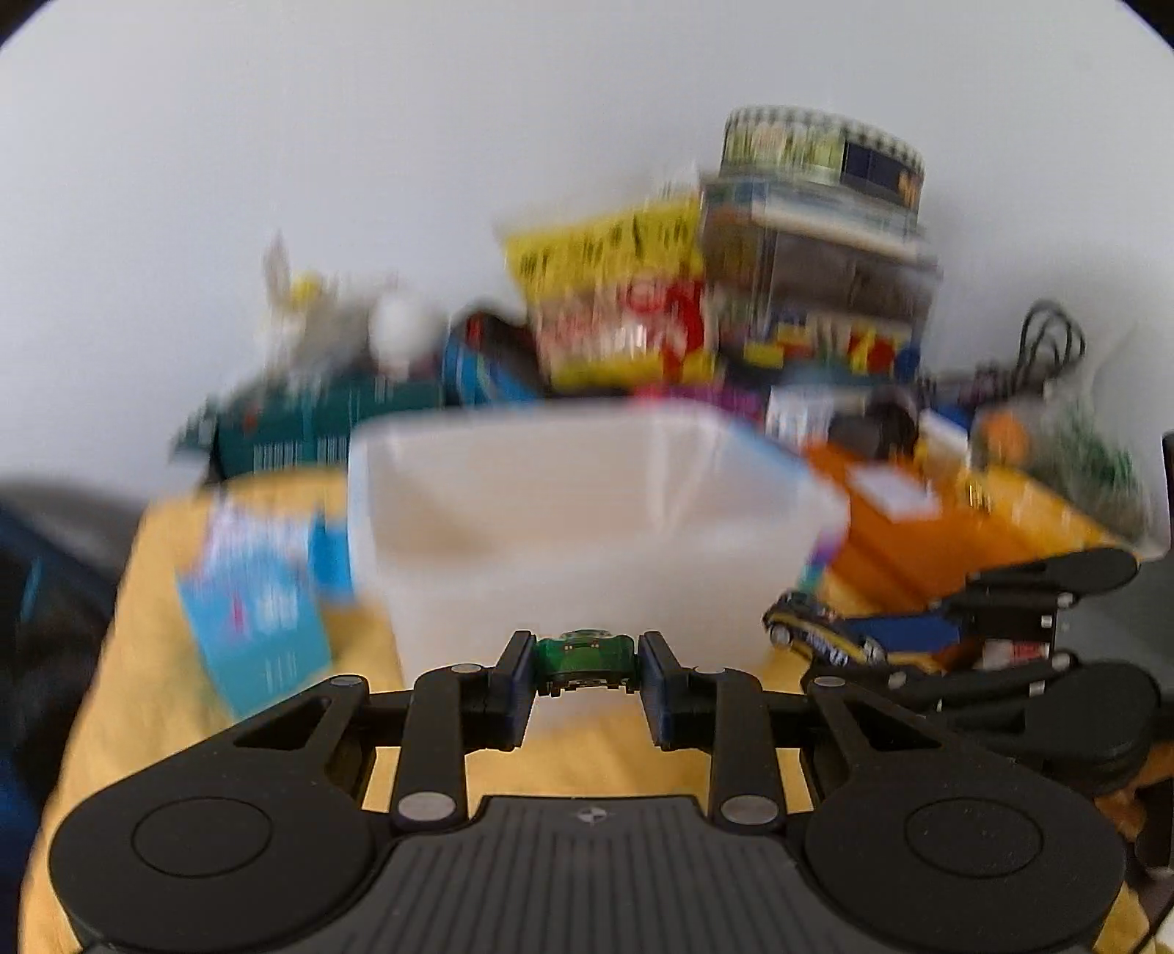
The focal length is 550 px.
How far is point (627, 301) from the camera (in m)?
0.603
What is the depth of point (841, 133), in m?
0.421
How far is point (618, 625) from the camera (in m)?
0.281
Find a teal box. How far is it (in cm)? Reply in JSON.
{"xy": [308, 433], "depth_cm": 53.0}
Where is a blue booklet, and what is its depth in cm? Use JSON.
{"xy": [257, 624], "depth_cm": 28.9}
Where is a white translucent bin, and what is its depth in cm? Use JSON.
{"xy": [587, 514], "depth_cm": 43.4}
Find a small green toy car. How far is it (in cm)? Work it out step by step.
Position in the image: (585, 656)
Edges: (583, 629), (587, 687)
Size in the image = sqrt((587 - 583)^2 + (687 - 629)^2) = 58 px
Real size: about 1.5 cm
Distance from the camera = focal length * real size / size in the image = 550 * 1.5 / 58 = 14.2 cm
